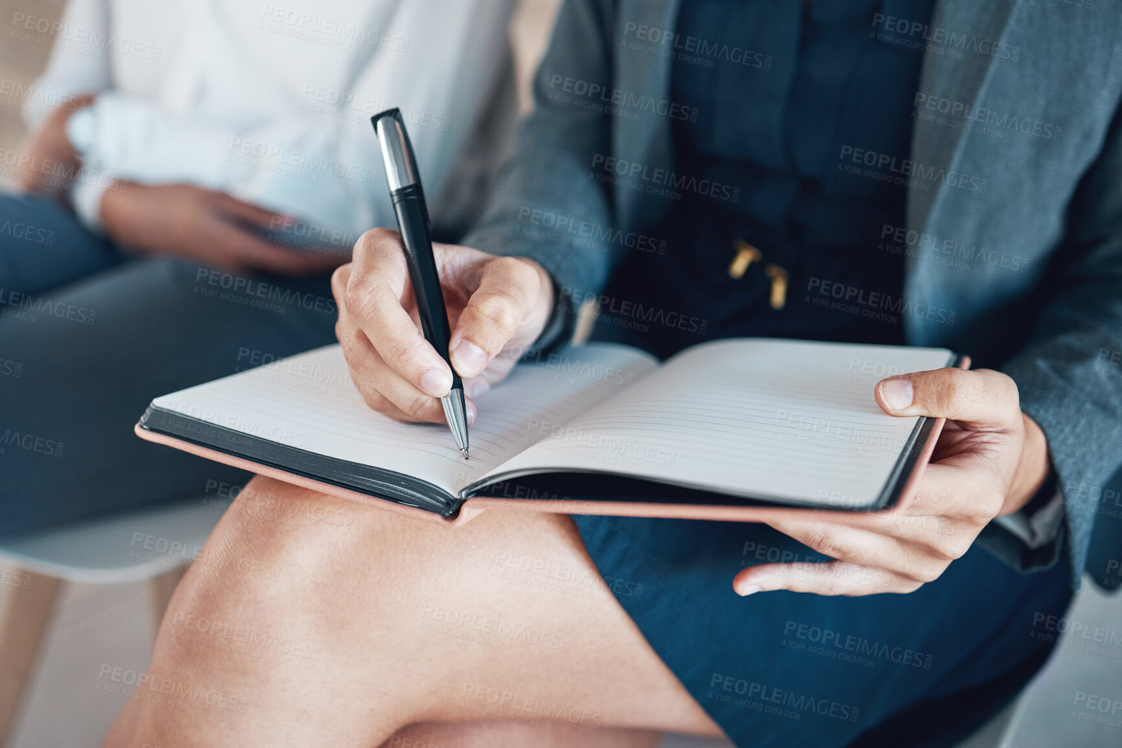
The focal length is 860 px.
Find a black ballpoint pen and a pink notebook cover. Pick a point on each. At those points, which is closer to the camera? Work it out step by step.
Black ballpoint pen: at (420, 254), depth ≈ 33.7 cm
Pink notebook cover: at (578, 507), depth ≈ 27.2 cm
Compare the depths: 27.2 < 33.7
Answer: pink notebook cover
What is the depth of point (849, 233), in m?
0.470
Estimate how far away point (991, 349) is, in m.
0.449
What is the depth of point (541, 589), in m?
0.333
